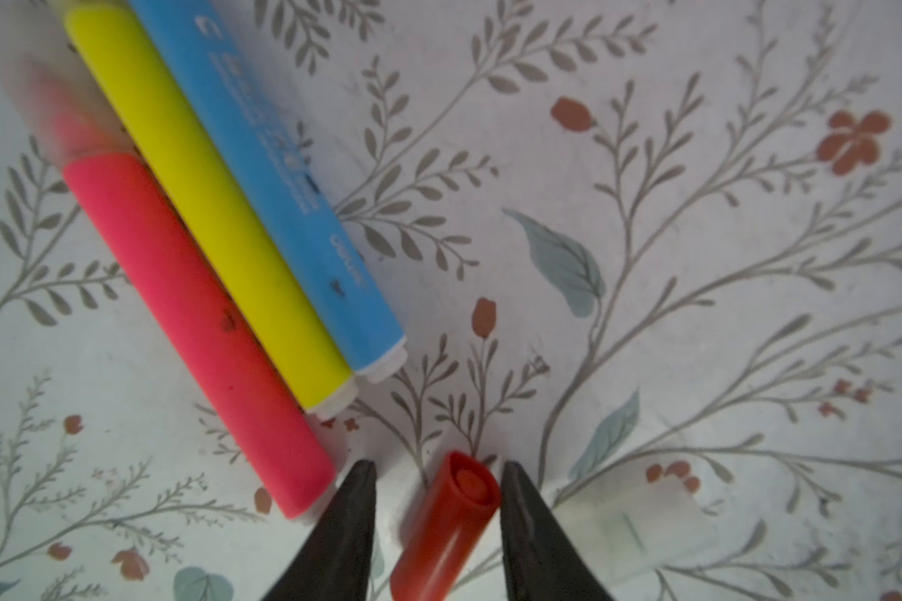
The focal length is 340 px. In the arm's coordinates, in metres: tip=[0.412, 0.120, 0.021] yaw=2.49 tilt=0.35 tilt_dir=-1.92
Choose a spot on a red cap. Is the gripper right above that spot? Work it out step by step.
Red cap: at (460, 506)
Where the gripper would land: (434, 481)
Gap right in the picture ≈ 0.007 m
Gap up in the picture ≈ -0.001 m
Picture right, in the arm's axes = (cos(yaw), sin(yaw)) = (cos(2.49), sin(2.49)) = (-0.795, 0.606)
Picture up, in the arm's axes = (-sin(yaw), cos(yaw)) = (-0.606, -0.795)
Move = gap right × picture right + gap up × picture up = 0.007 × (-0.795, 0.606) + (-0.001) × (-0.606, -0.795) = (-0.005, 0.005) m
Target = tip + move = (0.412, 0.120) + (-0.005, 0.005) = (0.407, 0.125) m
Distance to move = √((-0.005)² + 0.005²) = 0.007 m
Lined up (within 0.02 m)? 0.007 < 0.02, so yes
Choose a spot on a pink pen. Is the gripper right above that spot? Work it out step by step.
Pink pen: at (54, 68)
Where the gripper would land: (434, 481)
Gap right in the picture ≈ -0.095 m
Gap up in the picture ≈ 0.102 m
Picture right, in the arm's axes = (cos(yaw), sin(yaw)) = (cos(2.49), sin(2.49)) = (-0.795, 0.606)
Picture up, in the arm's axes = (-sin(yaw), cos(yaw)) = (-0.606, -0.795)
Move = gap right × picture right + gap up × picture up = -0.095 × (-0.795, 0.606) + 0.102 × (-0.606, -0.795) = (0.014, -0.139) m
Target = tip + move = (0.412, 0.120) + (0.014, -0.139) = (0.426, -0.019) m
Distance to move = √(0.014² + (-0.139)²) = 0.140 m
Lined up (within 0.02 m)? 0.140 ≥ 0.02, so no
